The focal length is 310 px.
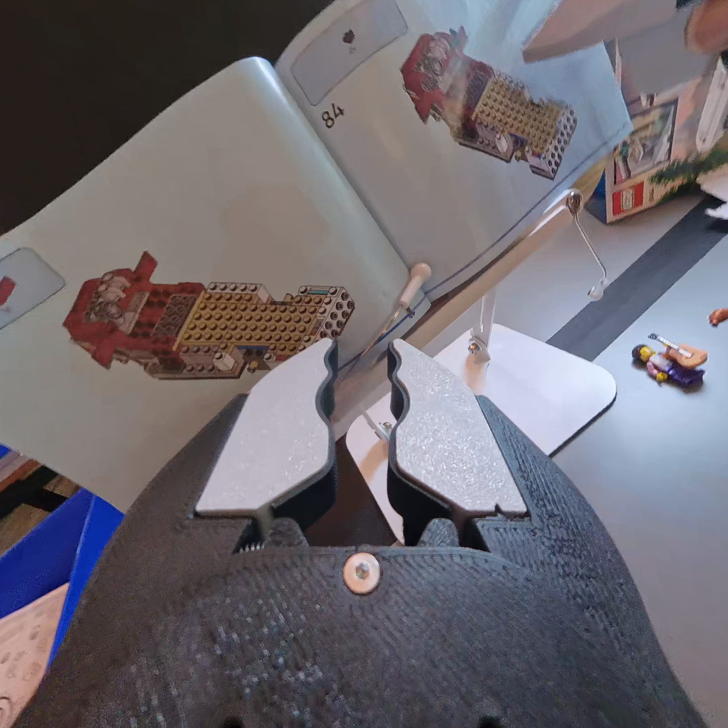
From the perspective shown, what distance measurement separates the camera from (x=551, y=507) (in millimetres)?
64

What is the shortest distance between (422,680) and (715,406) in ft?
0.954

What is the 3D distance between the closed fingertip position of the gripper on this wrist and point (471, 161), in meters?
0.107

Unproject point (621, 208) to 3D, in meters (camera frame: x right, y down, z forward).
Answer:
(0.319, -0.193, 0.378)

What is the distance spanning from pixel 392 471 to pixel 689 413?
0.265 m

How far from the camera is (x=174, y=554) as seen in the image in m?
0.056

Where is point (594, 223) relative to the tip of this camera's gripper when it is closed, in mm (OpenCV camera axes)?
(309, -180, 265)

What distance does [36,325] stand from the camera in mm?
109

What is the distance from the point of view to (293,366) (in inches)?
4.24

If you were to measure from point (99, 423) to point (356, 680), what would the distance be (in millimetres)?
131

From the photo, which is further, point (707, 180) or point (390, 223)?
point (707, 180)

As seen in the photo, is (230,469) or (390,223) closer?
(230,469)

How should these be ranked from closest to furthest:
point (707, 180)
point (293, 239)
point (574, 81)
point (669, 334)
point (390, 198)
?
point (293, 239) < point (390, 198) < point (574, 81) < point (669, 334) < point (707, 180)

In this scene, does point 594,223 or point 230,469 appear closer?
point 230,469

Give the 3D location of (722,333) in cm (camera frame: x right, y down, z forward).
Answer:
(28.2, -2.4, 24.0)

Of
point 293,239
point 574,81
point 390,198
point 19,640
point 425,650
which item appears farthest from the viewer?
point 19,640

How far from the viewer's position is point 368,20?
0.423 feet

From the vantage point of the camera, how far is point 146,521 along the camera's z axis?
6.0cm

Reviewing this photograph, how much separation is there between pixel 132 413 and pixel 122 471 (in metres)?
0.026

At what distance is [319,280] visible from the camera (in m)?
0.132

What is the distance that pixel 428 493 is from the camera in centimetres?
6.7

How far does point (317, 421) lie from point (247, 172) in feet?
0.333

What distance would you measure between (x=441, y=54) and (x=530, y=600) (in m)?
0.203

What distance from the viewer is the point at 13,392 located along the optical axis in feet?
0.365

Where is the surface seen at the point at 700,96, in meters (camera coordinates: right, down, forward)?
(0.335, -0.267, 0.304)

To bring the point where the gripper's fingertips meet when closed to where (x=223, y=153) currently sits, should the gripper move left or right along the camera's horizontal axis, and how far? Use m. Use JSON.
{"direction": "left", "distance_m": 0.053}

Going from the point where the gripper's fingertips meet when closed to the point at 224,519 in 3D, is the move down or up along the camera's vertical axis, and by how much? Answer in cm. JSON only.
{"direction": "down", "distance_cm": 4.0}
